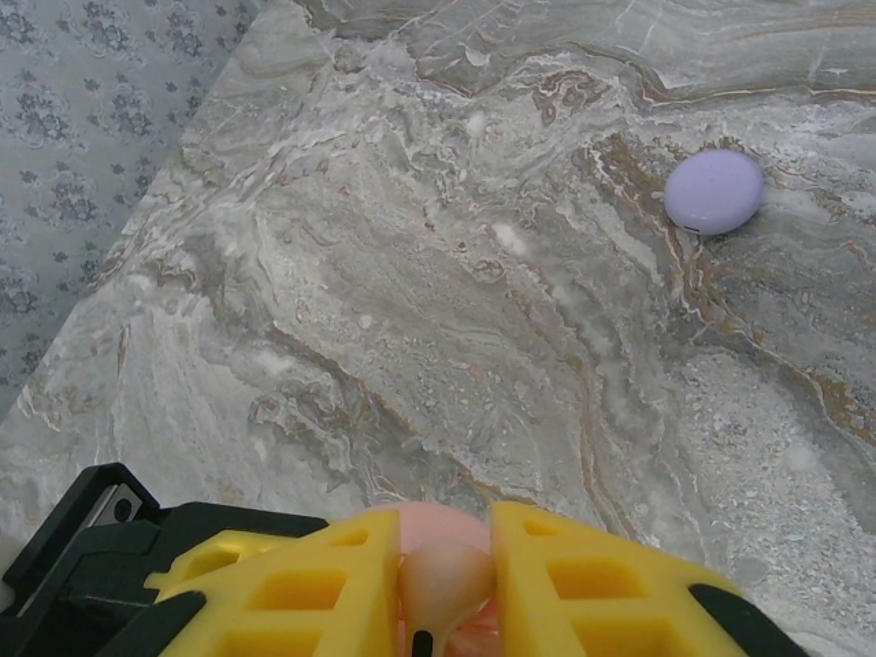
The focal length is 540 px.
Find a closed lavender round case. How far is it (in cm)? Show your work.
Pixel: (713, 190)
Endpoints: (713, 149), (713, 236)
Size in the image = 236 − 149 = 87 px
Actual size ≈ 4.9 cm
Distance = focal length × actual size / size in the image = 540 × 4.9 / 87 = 30.4 cm
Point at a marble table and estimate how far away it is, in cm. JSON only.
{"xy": [452, 273], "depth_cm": 36.2}
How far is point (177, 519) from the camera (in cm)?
12.6
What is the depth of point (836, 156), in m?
0.282
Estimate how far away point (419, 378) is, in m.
0.341
